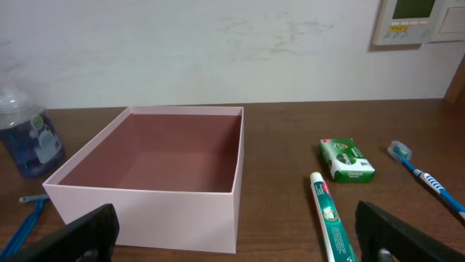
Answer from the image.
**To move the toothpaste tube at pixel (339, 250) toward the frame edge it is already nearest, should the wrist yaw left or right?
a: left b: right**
a

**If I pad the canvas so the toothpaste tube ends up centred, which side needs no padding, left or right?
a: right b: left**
b

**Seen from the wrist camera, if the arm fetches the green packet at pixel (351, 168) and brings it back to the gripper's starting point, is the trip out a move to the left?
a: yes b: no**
b

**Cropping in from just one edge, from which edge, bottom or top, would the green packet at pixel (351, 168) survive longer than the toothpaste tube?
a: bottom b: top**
a

